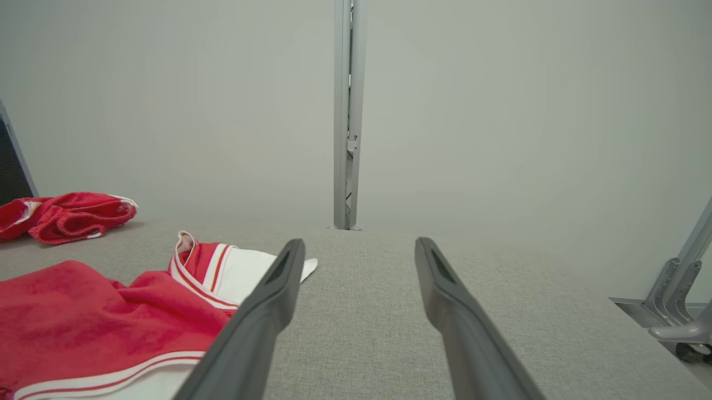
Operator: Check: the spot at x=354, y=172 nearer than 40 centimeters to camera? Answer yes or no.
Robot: No
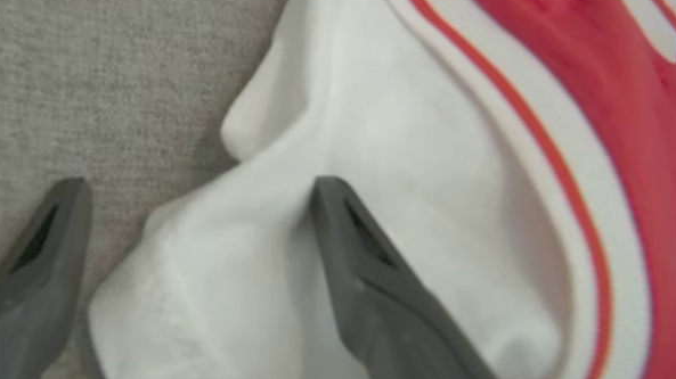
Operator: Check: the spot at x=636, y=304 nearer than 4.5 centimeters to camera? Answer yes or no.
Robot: No
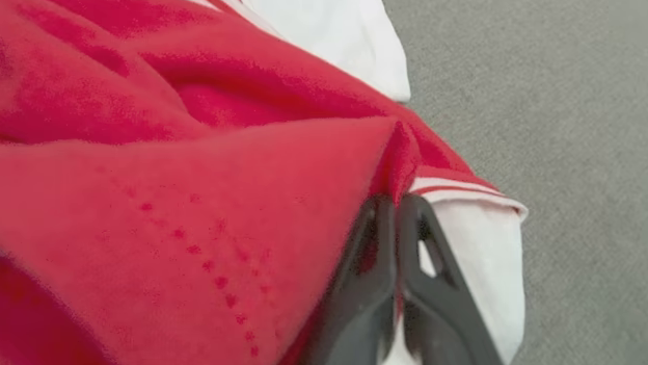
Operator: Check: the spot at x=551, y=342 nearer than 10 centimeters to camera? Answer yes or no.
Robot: No
